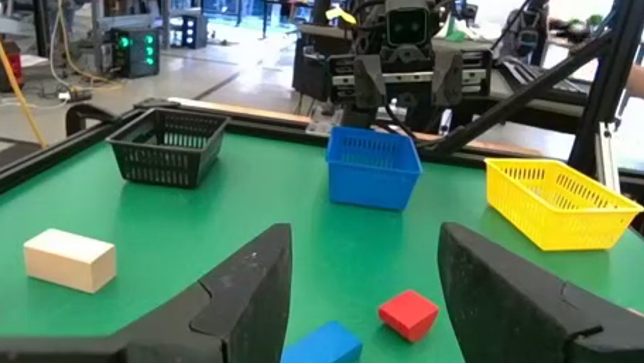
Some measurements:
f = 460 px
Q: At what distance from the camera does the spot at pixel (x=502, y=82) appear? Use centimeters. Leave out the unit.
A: 114
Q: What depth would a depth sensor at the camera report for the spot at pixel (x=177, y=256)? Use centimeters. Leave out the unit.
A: 42
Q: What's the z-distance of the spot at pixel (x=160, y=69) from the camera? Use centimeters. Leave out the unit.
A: 408
